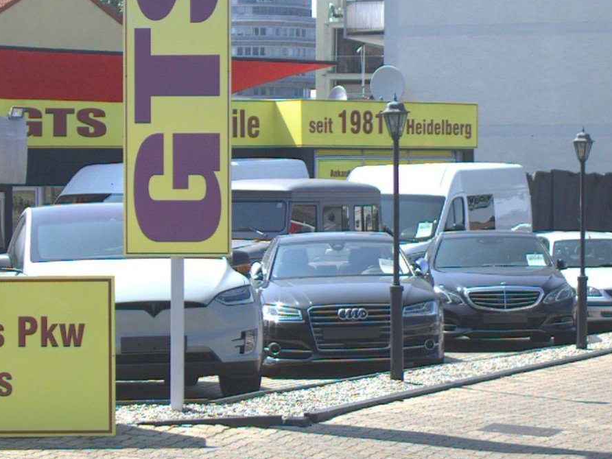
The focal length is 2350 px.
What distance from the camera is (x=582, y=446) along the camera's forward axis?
597 inches

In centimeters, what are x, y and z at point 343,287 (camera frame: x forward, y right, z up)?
(2340, 37, -58)

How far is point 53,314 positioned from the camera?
1541cm

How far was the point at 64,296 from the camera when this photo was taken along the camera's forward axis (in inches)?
609

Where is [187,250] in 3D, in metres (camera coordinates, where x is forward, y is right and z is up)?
(16.24, -0.82, -0.15)

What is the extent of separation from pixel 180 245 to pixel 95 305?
3.27 ft

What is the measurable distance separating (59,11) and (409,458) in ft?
142

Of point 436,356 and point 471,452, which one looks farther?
point 436,356

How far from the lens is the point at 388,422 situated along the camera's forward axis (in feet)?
52.6

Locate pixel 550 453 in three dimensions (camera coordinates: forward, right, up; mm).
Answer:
(14815, 1530, -1394)

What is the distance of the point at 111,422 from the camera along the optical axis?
15458 millimetres

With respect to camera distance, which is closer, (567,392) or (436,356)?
(567,392)

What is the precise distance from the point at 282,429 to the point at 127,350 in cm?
116

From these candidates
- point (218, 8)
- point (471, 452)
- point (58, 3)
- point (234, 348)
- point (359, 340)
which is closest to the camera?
point (471, 452)

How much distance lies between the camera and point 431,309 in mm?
22876

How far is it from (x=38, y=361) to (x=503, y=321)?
13381mm

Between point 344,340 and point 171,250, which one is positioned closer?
point 171,250

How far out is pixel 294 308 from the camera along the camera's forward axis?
2314cm

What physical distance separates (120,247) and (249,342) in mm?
1741

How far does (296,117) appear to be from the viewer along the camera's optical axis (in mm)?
50082

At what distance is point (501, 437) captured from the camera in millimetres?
15423

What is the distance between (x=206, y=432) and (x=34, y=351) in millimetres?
1260

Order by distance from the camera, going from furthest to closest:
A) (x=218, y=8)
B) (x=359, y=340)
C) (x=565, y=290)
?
(x=565, y=290) > (x=359, y=340) > (x=218, y=8)
